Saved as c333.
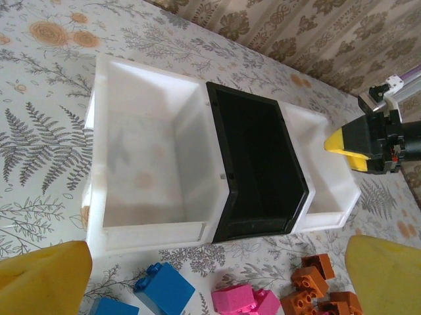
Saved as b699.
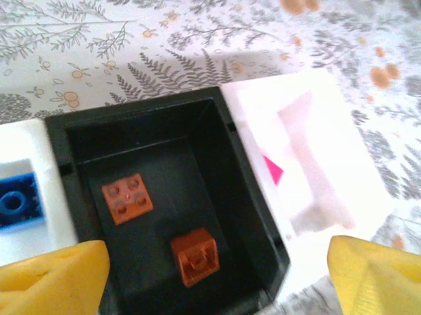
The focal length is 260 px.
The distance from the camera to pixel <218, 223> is 0.24 meters.
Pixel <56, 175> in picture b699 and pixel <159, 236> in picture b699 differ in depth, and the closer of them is pixel <56, 175> in picture b699.
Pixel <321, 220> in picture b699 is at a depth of 0.29 meters.
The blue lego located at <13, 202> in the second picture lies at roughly 0.17 meters from the camera.
